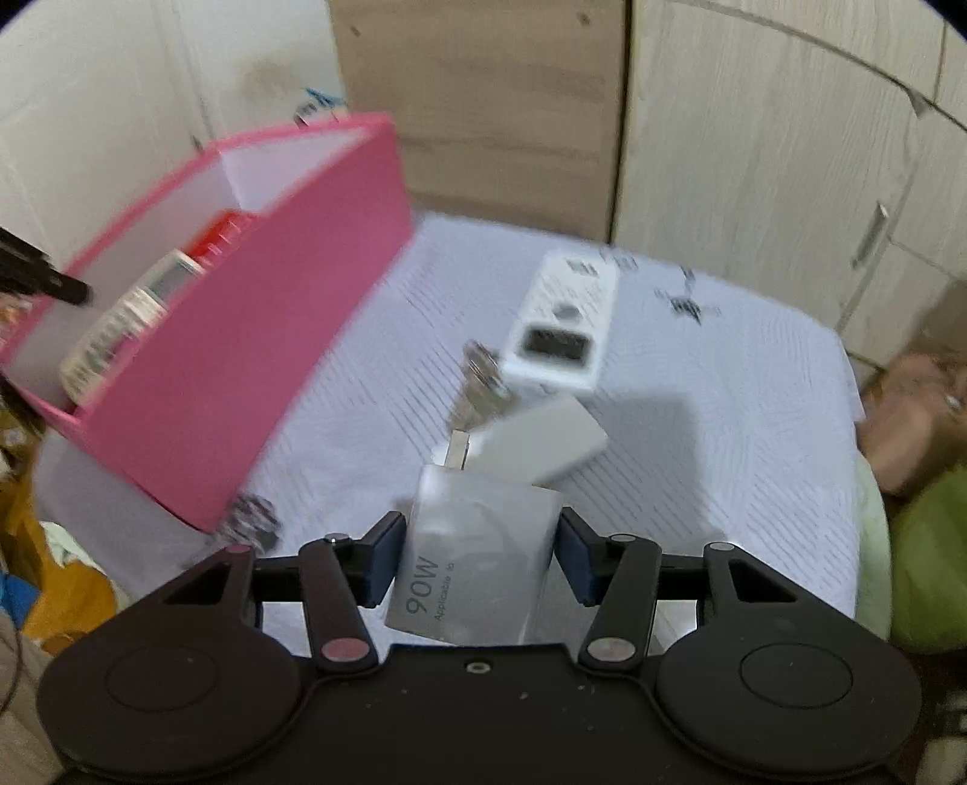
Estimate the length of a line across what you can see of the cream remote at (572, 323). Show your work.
Real size ≈ 5.6 cm
Edges: (518, 313), (608, 331)
Size in the image = √((608 - 518)² + (331 - 313)²) = 92 px
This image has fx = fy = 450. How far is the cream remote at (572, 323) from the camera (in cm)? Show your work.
Distance from the camera = focal length × real size / size in the image = 450 × 5.6 / 92 = 27.4 cm
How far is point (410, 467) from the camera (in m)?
0.23
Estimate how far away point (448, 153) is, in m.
0.63
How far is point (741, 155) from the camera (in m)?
0.41
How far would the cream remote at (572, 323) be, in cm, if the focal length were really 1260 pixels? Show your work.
Distance from the camera = focal length × real size / size in the image = 1260 × 5.6 / 92 = 76.7 cm
